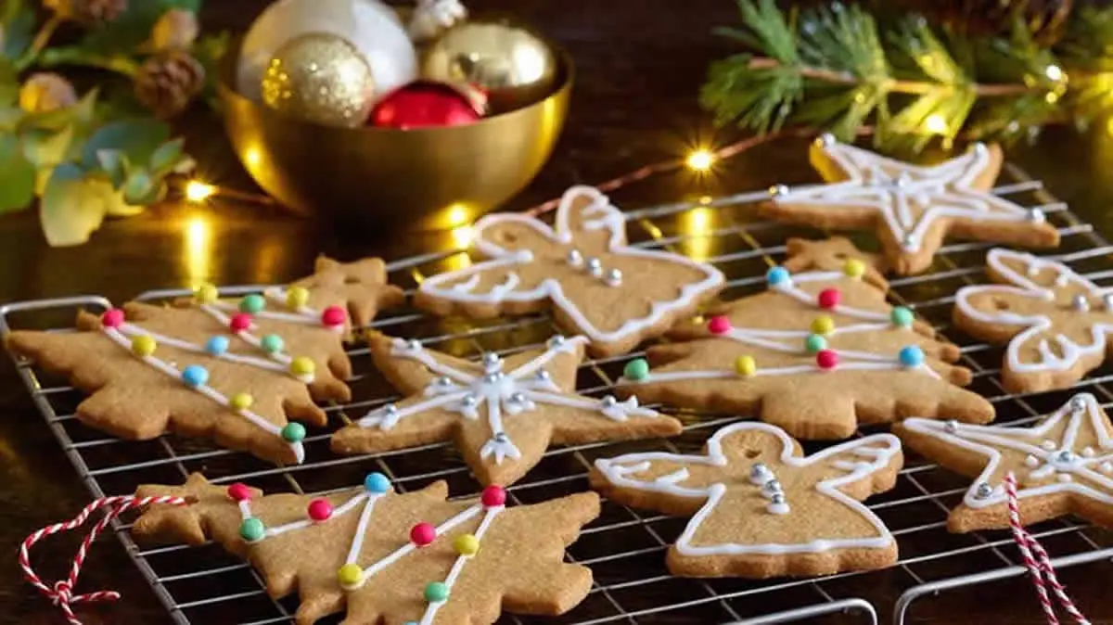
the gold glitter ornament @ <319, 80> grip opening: 3.6 cm
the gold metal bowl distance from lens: 100.8 cm
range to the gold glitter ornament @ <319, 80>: 100.5 cm
